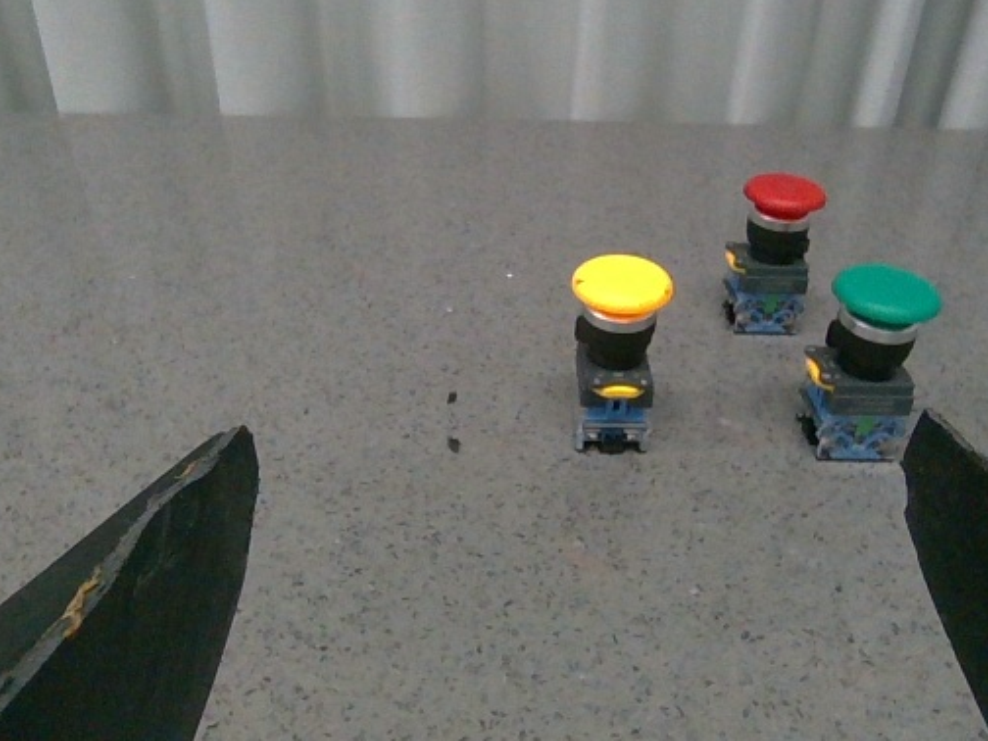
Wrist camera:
Tell me which way, left or right, the TCP should go for the yellow cap near column 616, row 285.
right
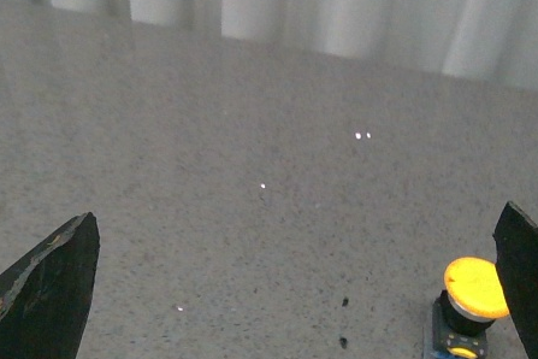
Tell me which way, left or right, the TCP should go for the yellow cap near column 471, row 280.
right
